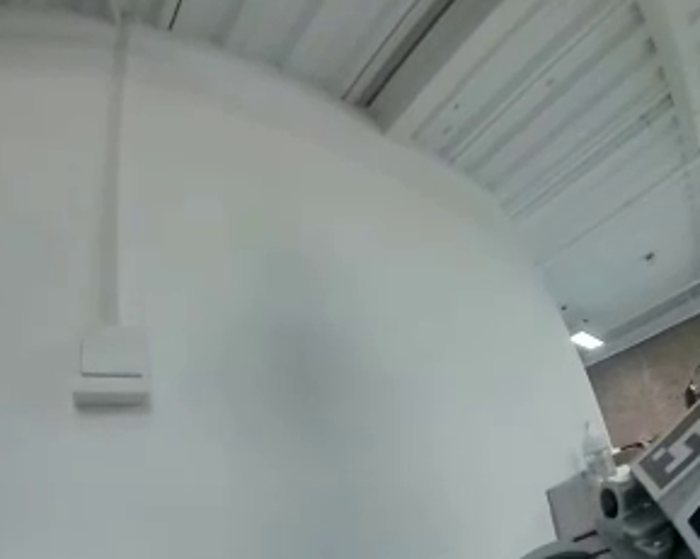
(1) Has the point at (475, 117) got more than 300 cm of space between it and the camera? Answer in JSON.
Solution: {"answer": false}
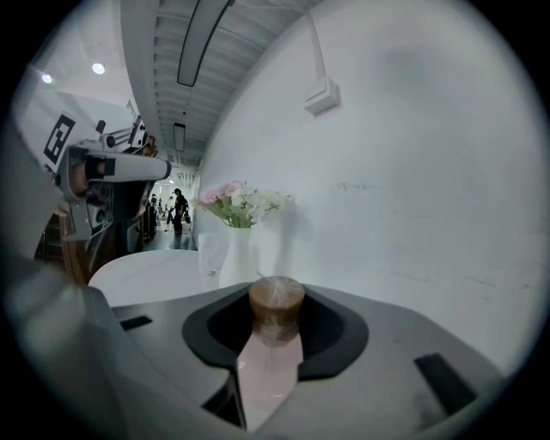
(2) Has the point at (182, 127) got more than 70 cm of space between it and the camera? Answer in JSON.
Solution: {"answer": true}
